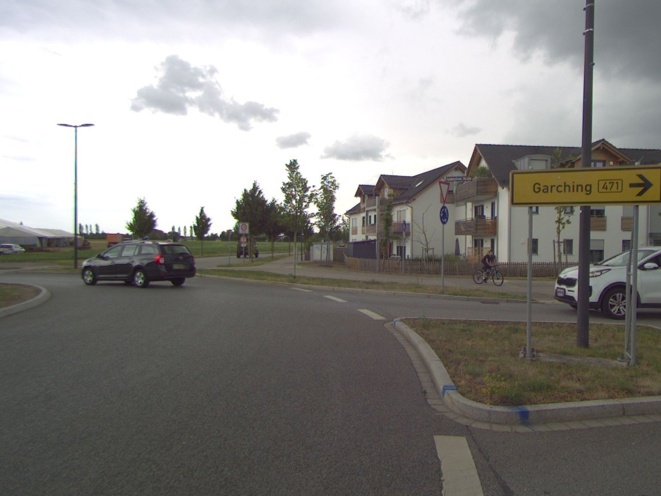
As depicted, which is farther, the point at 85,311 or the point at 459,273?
the point at 459,273

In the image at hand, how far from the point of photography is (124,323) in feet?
25.7

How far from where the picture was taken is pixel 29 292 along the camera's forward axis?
464 inches

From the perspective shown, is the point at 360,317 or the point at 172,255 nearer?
the point at 360,317

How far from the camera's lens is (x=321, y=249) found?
3915 centimetres

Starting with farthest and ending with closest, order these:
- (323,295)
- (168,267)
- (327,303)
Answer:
(168,267)
(323,295)
(327,303)

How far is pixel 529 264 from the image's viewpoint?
27.2 meters

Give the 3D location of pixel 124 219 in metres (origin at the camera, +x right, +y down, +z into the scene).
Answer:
(-20.19, -2.70, 45.29)

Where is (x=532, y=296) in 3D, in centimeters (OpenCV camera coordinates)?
(610, 142, 1270)

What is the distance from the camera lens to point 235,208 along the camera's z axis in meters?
38.1

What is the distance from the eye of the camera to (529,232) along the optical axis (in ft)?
102

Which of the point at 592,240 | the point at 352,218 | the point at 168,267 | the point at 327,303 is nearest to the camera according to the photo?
the point at 327,303

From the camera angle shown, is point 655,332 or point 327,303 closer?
point 655,332

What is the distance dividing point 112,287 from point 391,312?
30.5 ft

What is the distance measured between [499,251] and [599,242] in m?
7.49

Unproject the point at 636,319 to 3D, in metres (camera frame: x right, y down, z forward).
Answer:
(6.55, 1.46, 8.78)

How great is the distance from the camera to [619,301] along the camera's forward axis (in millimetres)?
9061

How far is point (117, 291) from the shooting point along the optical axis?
42.0ft

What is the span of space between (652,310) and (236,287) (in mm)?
11775

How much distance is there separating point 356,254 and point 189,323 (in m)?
29.5

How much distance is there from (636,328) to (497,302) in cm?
447

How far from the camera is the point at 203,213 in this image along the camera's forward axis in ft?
191

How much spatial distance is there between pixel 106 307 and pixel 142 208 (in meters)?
38.6
